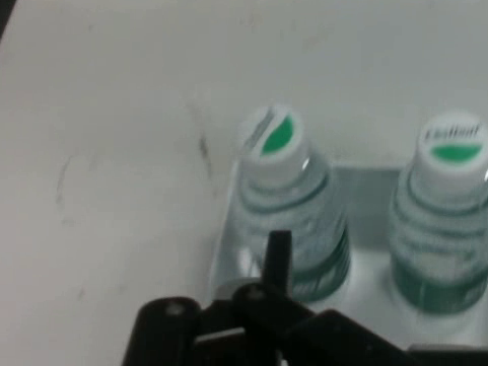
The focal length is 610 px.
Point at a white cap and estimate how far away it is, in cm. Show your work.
Pixel: (274, 144)
Endpoints: (273, 104), (273, 187)
Span in the image = 187 - 104 = 83 px
Actual span ≈ 3.7 cm
Distance from the camera = focal length × actual span / span in the image = 610 × 3.7 / 83 = 27.2 cm
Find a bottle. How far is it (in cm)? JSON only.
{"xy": [447, 222], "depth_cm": 29.1}
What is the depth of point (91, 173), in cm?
47.8
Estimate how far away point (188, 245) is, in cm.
43.9
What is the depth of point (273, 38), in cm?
52.7
